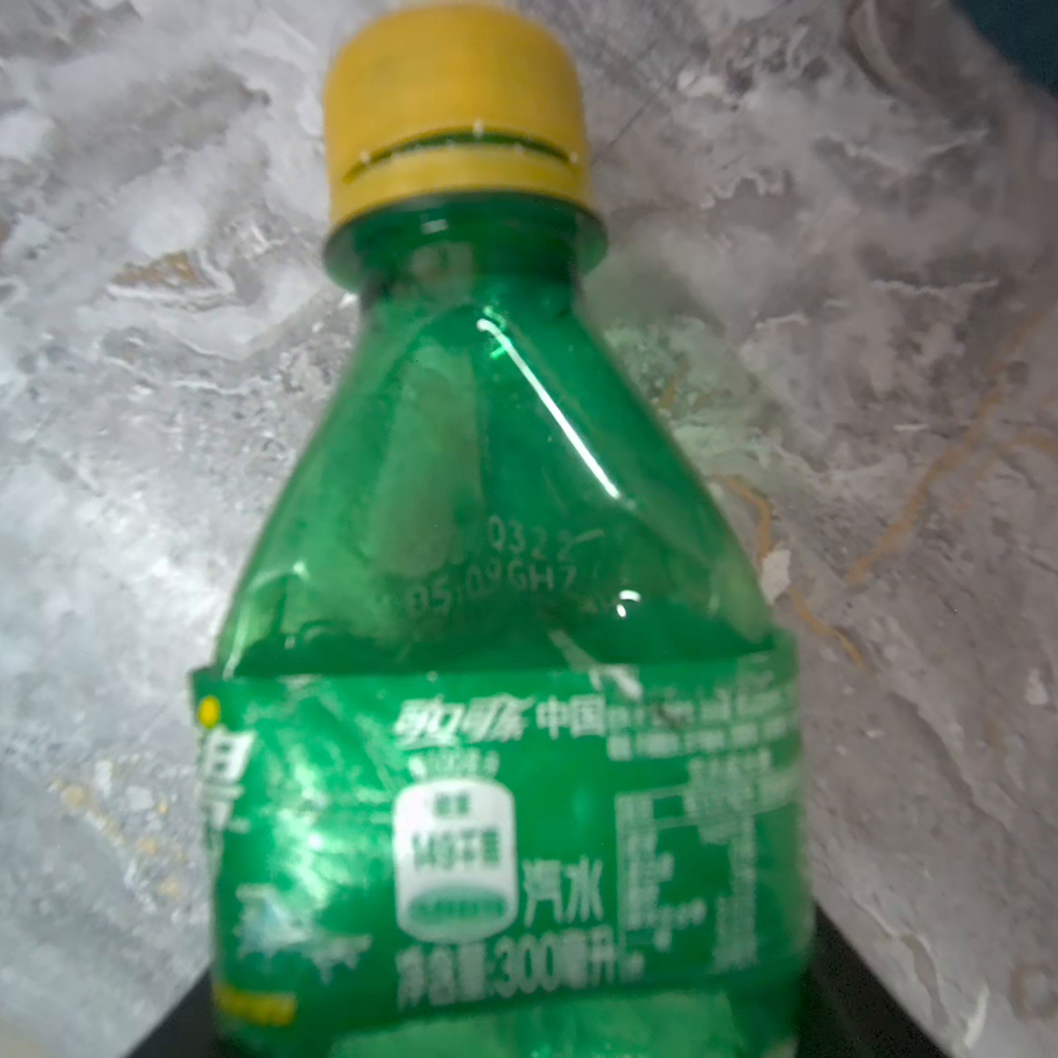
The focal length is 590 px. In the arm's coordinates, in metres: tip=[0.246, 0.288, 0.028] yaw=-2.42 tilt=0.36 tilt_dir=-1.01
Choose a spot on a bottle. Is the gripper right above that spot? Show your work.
Bottle: pixel (413, 927)
Spot straight below the gripper: (521, 795)
Error right in the image ≈ -0.012 m
Error up in the image ≈ 0.023 m (measured in the arm's xy plane; from this camera angle, the point appears below the landing spot)
Image right, in the arm's axes = (cos(yaw), sin(yaw)) = (cos(-2.42), sin(-2.42)) = (-0.751, -0.661)
Image up, in the arm's axes = (-sin(yaw), cos(yaw)) = (0.661, -0.751)
Move = error right × image right + error up × image up = -0.012 × (-0.751, -0.661) + 0.023 × (0.661, -0.751) = (0.024, -0.009) m
Target = tip + move = (0.246, 0.288) + (0.024, -0.009) = (0.270, 0.279) m
Distance to move = √(0.024² + (-0.009)²) = 0.026 m
Lined up (within 0.02 m)? 0.026 ≥ 0.02, so no
